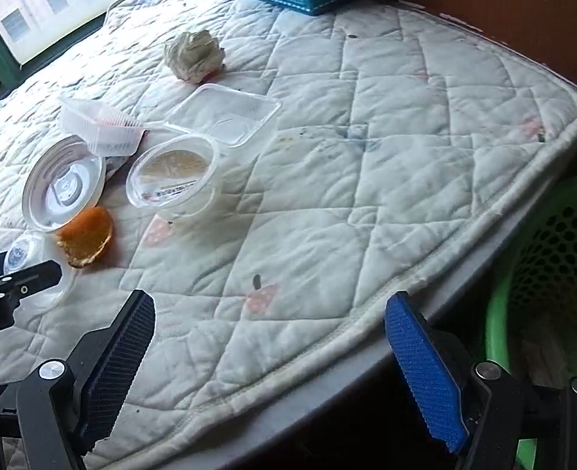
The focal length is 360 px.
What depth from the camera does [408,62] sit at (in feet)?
0.961

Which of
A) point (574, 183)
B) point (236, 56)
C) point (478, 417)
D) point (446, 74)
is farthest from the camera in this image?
point (236, 56)

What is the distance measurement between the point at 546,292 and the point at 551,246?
106mm

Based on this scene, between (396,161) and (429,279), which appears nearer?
(429,279)

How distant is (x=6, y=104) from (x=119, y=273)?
1.769ft

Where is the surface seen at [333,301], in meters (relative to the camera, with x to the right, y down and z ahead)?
(0.024, 0.036, 0.192)

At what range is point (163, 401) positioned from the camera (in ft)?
0.581

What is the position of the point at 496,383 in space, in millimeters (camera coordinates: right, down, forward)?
(49, 36, 71)

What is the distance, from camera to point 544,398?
0.068m

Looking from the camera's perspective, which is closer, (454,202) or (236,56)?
(454,202)

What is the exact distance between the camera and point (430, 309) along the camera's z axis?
187mm

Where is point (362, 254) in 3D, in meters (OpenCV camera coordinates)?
(0.041, 0.011, 0.202)

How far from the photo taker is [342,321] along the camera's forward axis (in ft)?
0.613

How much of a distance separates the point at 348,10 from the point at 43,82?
1.678ft

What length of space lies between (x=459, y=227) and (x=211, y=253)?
0.154m

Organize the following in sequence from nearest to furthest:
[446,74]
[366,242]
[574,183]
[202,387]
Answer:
[202,387], [366,242], [574,183], [446,74]

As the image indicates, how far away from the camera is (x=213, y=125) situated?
0.298 metres

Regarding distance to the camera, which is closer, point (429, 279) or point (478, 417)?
point (478, 417)

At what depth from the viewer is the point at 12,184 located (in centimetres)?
33.6

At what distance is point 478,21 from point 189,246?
0.356m

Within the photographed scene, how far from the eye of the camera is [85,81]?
1.415ft

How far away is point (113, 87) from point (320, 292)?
0.374 m

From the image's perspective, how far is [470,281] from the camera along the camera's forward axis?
19.2 cm
